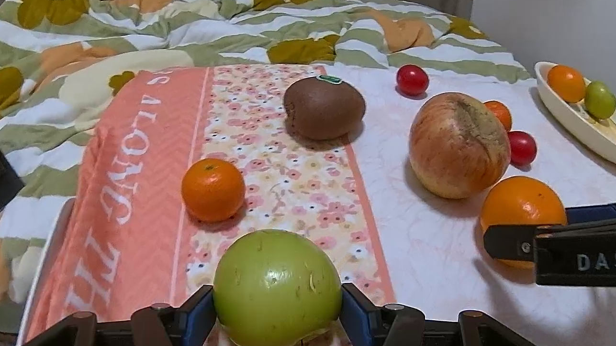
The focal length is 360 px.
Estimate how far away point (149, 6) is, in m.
0.857
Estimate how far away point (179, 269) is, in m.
0.185
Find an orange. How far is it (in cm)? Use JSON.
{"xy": [517, 199], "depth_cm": 16.9}
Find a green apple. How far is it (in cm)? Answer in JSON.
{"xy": [275, 285], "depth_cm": 12.4}
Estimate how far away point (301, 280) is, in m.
0.126
